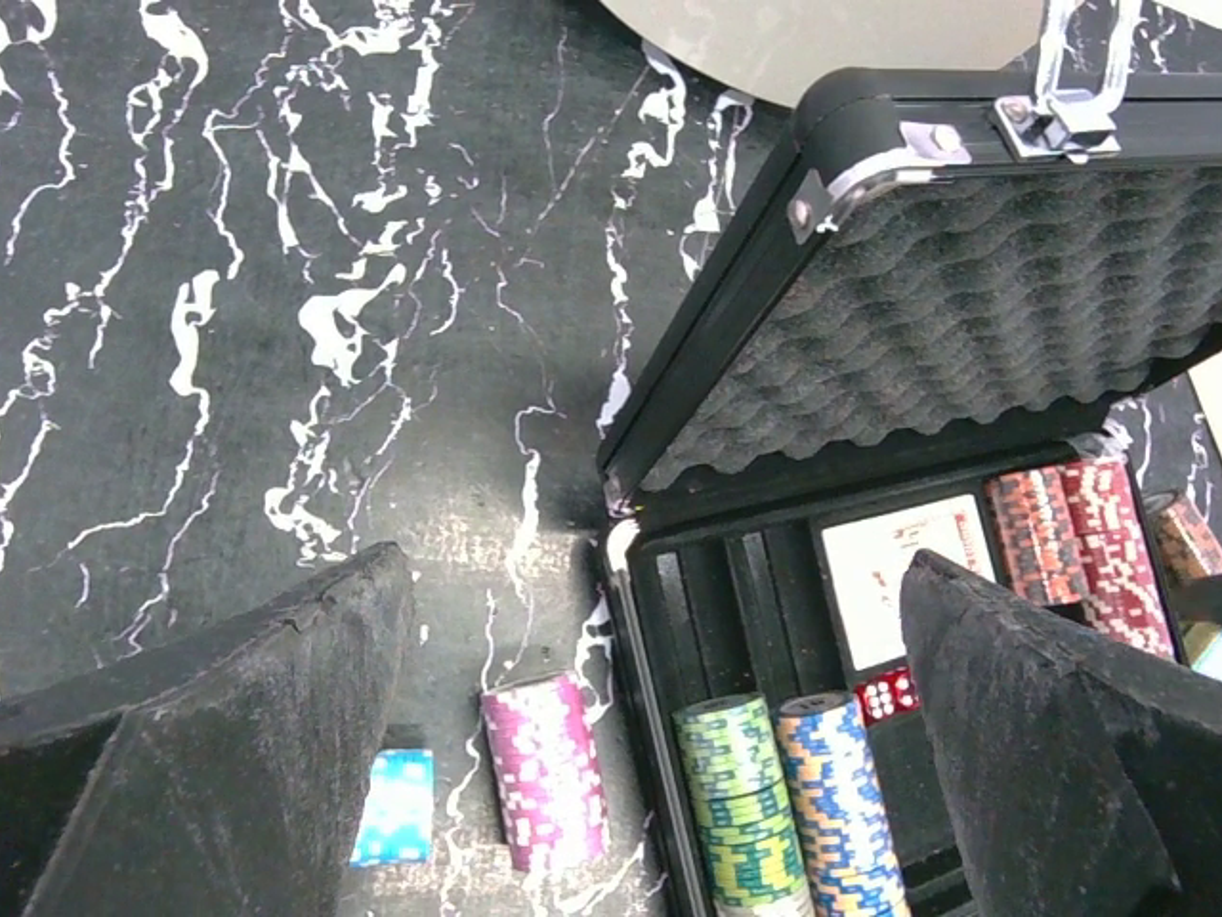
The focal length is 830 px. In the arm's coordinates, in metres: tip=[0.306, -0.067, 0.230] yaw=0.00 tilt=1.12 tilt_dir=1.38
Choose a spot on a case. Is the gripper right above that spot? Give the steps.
Case: pixel (953, 287)
Going straight down, the gripper lands at: (476, 609)
Offset right in the picture ≈ 0.114 m
Offset up in the picture ≈ 0.091 m
Picture right, in the arm's axes = (cos(yaw), sin(yaw)) = (cos(0.00), sin(0.00)) = (1.000, 0.000)
Picture up, in the arm's axes = (-sin(yaw), cos(yaw)) = (0.000, 1.000)
Move = offset right × picture right + offset up × picture up = 0.114 × (1.000, 0.000) + 0.091 × (0.000, 1.000) = (0.114, 0.091) m
New position = tip + move = (0.306, -0.067) + (0.114, 0.091) = (0.420, 0.024) m
Length of the move = √(0.114² + 0.091²) = 0.146 m
Lined up (within 0.02 m)? 0.146 ≥ 0.02, so no
